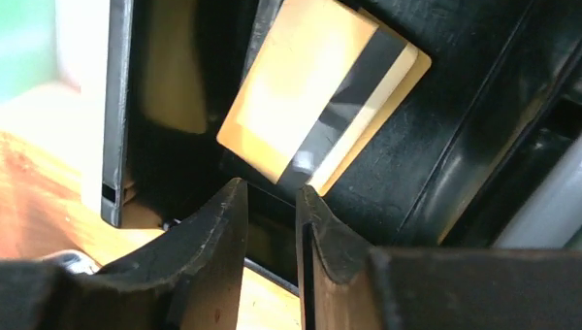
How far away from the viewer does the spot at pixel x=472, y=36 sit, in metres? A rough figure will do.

Around 0.15 metres.

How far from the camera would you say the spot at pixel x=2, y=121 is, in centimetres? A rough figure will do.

Around 23 centimetres.

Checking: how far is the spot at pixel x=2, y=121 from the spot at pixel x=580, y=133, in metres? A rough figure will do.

Around 0.26 metres.

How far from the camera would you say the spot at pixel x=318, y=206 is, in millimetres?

Around 114 millimetres.

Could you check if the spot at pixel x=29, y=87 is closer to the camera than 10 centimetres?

No.

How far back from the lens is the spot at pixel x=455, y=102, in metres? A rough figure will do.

Around 0.16 metres.

